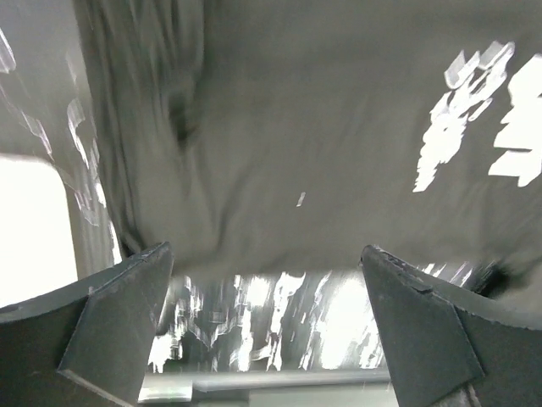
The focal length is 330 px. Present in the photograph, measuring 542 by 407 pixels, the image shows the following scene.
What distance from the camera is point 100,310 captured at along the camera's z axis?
0.084m

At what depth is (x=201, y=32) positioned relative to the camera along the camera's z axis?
0.227 metres

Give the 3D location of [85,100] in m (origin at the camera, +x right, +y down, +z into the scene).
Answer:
(-0.134, -0.076, 0.236)

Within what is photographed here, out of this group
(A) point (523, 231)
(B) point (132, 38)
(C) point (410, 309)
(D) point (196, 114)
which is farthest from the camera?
(A) point (523, 231)

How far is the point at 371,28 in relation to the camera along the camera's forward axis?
0.792 ft

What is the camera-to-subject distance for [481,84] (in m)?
0.273

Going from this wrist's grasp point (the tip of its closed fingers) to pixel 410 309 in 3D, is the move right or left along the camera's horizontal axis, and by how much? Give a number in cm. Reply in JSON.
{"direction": "right", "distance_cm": 4.5}

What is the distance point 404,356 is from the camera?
10.7cm

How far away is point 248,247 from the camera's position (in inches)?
12.34

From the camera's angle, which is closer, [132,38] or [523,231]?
[132,38]

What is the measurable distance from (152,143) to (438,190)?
261mm

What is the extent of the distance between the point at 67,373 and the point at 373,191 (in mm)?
277

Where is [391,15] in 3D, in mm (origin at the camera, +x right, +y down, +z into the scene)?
(87, -140, 239)

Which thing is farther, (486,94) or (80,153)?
(486,94)

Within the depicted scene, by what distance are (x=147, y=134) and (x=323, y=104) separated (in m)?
0.139

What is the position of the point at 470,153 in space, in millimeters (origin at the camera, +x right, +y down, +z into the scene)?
(182, -48, 301)

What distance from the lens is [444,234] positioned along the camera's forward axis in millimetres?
341

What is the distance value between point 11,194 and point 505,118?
0.420 metres

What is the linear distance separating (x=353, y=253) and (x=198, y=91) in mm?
212

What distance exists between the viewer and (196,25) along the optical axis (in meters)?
0.224

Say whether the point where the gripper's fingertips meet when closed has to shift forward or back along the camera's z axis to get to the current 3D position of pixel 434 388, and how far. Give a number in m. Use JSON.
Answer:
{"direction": "back", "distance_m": 0.061}

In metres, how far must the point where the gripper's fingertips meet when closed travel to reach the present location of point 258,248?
0.168

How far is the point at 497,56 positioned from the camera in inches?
10.40

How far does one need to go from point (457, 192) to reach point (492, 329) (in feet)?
0.952

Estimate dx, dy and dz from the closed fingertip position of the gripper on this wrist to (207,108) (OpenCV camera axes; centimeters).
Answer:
(-4.8, -9.4, 10.1)

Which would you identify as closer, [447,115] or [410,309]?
[410,309]

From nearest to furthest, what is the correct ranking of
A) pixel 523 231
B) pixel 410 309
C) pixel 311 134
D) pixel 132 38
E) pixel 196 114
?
pixel 410 309 → pixel 132 38 → pixel 196 114 → pixel 311 134 → pixel 523 231
